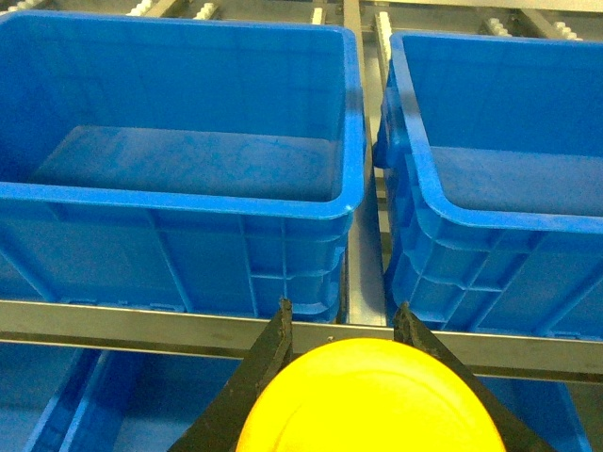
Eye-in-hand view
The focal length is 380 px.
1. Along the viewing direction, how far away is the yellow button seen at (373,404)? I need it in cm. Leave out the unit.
6.3
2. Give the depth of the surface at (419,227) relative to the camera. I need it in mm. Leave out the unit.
292
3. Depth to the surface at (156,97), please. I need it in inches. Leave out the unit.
20.8
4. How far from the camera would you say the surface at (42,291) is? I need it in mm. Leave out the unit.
346
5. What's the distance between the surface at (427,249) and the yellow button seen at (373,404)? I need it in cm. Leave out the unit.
23.4
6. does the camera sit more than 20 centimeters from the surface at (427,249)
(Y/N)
Y.
